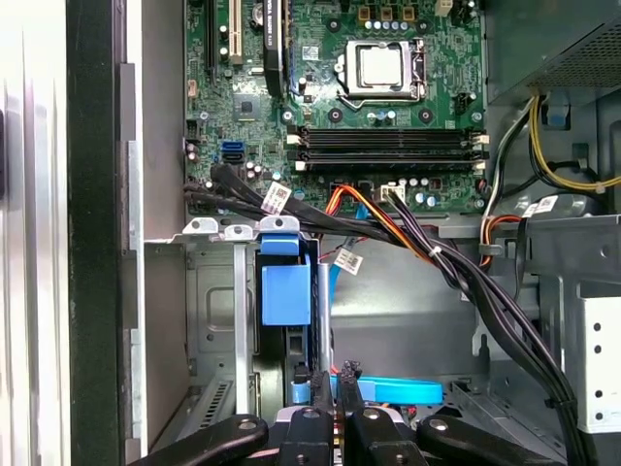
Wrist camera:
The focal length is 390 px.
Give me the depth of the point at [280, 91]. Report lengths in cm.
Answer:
27.6 cm from the camera.
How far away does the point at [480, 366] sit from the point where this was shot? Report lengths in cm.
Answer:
About 33.2 cm from the camera.
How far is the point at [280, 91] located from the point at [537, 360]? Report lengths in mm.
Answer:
They're about 235 mm apart.
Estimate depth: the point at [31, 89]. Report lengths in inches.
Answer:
12.5 in, roughly.
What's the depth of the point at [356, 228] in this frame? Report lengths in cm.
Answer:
Approximately 25.8 cm.
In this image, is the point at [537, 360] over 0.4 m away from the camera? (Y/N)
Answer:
N
